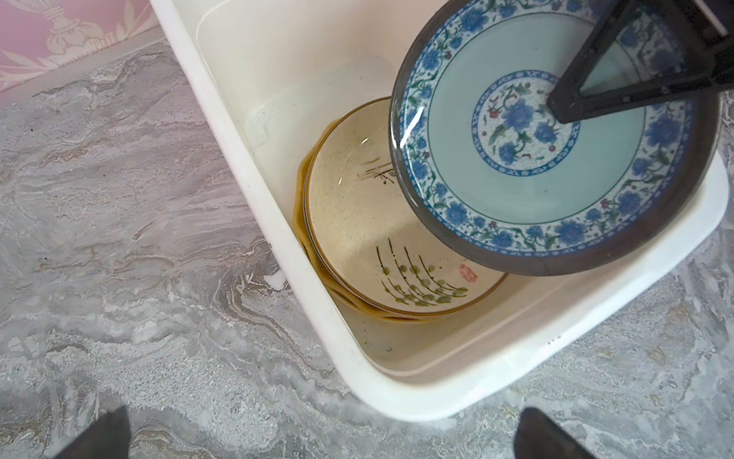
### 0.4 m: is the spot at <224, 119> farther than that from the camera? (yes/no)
no

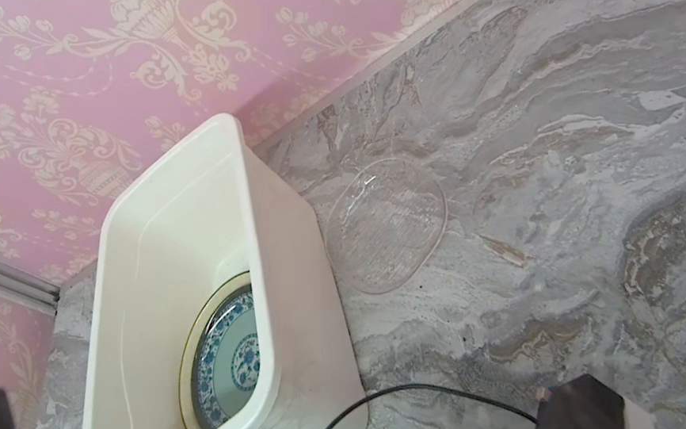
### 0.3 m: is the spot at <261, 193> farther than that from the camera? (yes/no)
yes

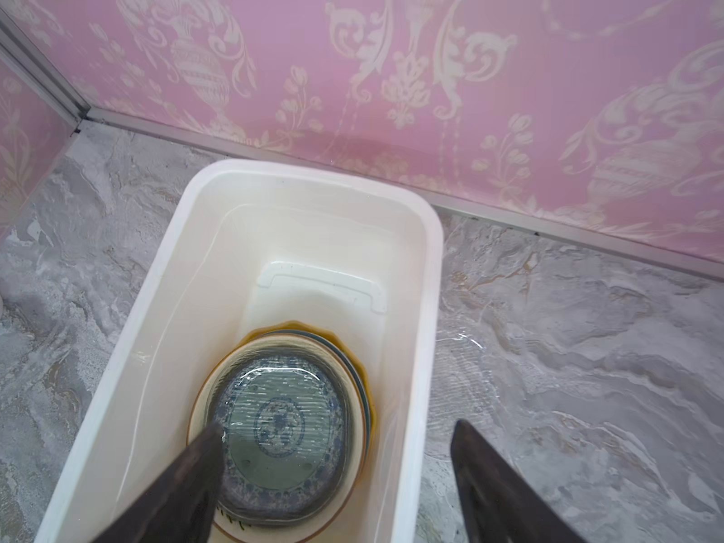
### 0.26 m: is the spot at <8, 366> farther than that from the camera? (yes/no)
yes

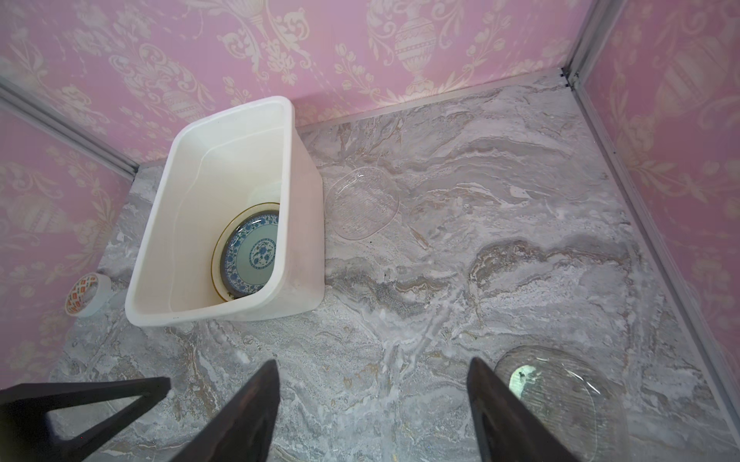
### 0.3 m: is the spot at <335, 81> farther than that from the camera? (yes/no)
yes

